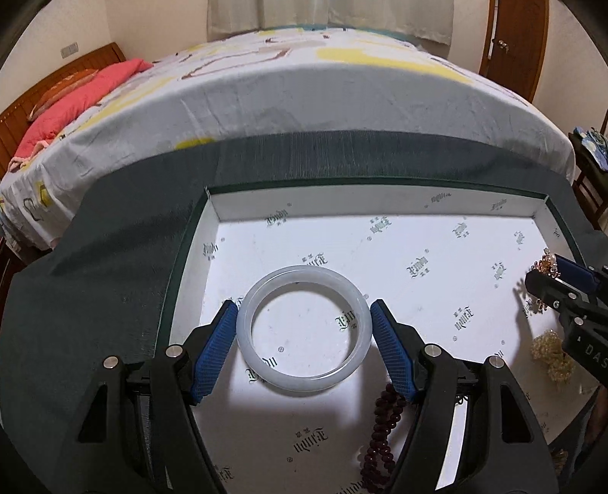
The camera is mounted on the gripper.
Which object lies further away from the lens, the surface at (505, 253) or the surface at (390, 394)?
Looks like the surface at (505, 253).
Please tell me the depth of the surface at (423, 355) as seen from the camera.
Around 7 cm.
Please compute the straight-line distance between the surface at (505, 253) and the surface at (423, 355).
Around 16 cm, point to point.
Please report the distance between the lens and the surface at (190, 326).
Looks like 12 cm.
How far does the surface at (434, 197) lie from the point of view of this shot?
Looks like 16 cm.
